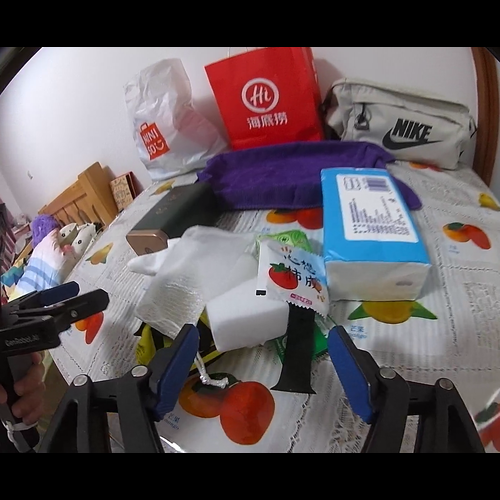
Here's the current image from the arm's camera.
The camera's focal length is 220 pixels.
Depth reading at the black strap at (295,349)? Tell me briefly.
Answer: Around 151 mm.
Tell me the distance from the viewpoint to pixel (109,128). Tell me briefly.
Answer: Approximately 691 mm.
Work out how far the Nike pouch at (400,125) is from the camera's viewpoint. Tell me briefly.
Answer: Roughly 312 mm from the viewpoint.
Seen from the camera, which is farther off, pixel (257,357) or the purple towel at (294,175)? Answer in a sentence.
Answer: The purple towel at (294,175), it's more distant.
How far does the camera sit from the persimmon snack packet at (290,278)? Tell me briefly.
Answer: Looks like 148 mm.
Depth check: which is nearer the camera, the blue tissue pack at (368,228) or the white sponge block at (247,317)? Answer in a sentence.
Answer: I'd say the white sponge block.
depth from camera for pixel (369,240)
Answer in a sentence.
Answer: I'd say 152 mm.
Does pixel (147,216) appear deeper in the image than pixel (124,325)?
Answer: Yes
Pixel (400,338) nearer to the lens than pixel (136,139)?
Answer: Yes
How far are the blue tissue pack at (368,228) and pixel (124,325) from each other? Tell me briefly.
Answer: About 285 mm apart.
